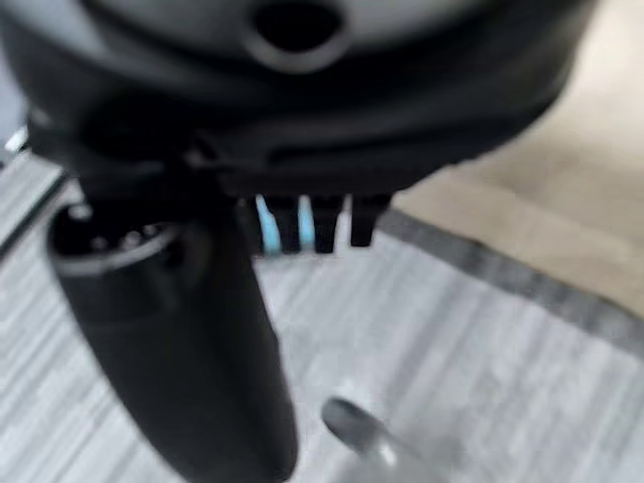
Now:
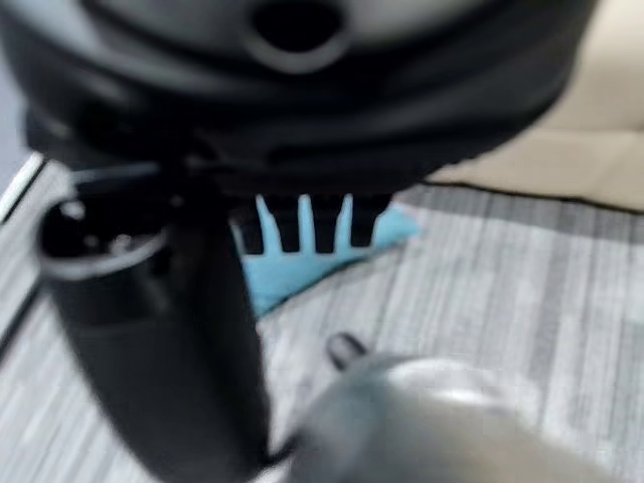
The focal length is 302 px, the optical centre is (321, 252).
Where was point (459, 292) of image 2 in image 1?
[354, 311]
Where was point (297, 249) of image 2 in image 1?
on the gripper
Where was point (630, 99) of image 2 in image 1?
[483, 175]
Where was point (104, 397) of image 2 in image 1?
on the gripper
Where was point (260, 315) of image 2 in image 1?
hidden
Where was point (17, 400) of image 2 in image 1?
out of view
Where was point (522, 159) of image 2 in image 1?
[422, 203]
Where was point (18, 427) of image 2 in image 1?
out of view
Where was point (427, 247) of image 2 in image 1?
[344, 261]
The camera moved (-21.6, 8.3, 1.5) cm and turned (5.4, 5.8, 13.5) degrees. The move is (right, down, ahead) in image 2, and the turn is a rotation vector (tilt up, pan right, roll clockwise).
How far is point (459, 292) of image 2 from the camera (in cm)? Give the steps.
In image 1: (354, 311)
Lens distortion: small
With the camera's turn undone = (354, 311) rotated by (-5.4, -5.8, -13.5) degrees = (340, 334)
Shift in x = 340 - 459 = -119 px
Pixels from centre = 340 - 321 = 19 px
Depth = (focal length * move right - pixels from centre * move ahead) / shift = (302 * (-21.6) - 19 * 1.5) / (-119) = (-6523.2 - 28.5) / (-119) = -6551.7 / (-119) = 55.1 cm
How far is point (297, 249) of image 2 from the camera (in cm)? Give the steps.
In image 1: it moves with the camera, so can't triangulate
Estimated depth ~ 14.7 cm
